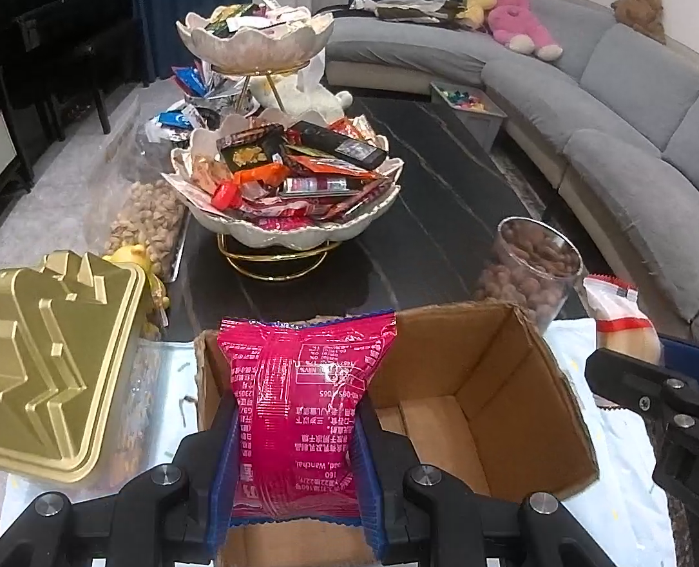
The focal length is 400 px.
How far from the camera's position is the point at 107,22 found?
1475 millimetres

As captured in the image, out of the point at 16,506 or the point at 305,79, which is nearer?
the point at 16,506

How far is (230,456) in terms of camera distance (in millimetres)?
83

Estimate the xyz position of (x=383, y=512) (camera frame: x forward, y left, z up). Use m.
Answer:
(0.068, -0.008, -0.045)

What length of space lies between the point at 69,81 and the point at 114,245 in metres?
1.602

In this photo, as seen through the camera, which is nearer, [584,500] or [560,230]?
[584,500]

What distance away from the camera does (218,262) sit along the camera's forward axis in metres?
0.486

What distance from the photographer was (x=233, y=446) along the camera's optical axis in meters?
0.088

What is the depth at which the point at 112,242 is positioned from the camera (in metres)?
0.425

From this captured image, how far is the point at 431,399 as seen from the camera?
373 millimetres

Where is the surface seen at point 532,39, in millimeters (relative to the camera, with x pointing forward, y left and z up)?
(1681, -1034, 1308)

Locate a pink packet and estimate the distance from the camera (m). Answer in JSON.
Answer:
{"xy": [301, 416], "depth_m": 0.097}

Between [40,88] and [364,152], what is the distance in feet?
5.463

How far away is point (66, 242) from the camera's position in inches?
40.83

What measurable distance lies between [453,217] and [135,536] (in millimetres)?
612

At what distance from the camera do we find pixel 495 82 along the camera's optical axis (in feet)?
4.862

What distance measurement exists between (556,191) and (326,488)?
1447 mm
